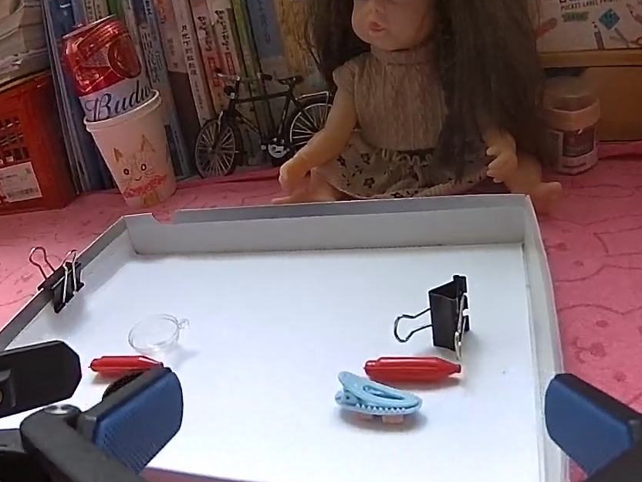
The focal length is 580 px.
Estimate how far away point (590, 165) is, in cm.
45.5
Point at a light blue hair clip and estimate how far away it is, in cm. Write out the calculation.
Location: (365, 397)
Edges: (341, 388), (410, 413)
Span in the image = √((410 - 341)² + (413 - 388)²) = 73 px
Actual span ≈ 3.3 cm
Distance from the camera = focal length × actual span / span in the image = 580 × 3.3 / 73 = 26.2 cm
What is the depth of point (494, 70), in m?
0.38
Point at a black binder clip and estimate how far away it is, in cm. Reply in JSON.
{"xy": [446, 303], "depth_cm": 27.4}
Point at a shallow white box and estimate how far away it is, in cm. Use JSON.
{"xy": [288, 296], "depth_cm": 35.1}
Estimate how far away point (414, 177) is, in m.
0.46
